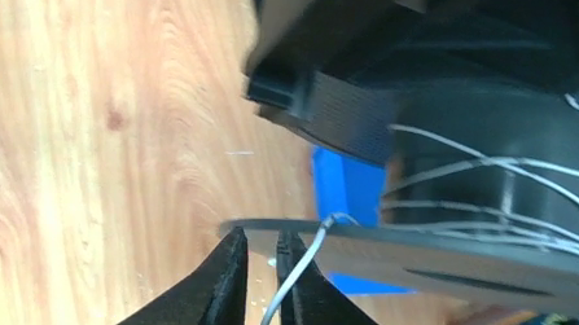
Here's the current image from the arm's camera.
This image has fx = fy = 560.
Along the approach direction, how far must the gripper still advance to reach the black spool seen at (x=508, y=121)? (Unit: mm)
47
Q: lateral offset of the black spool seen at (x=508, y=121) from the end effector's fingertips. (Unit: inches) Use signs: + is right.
3.0
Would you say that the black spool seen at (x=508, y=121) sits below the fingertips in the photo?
no
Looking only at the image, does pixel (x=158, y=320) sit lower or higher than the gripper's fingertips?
lower
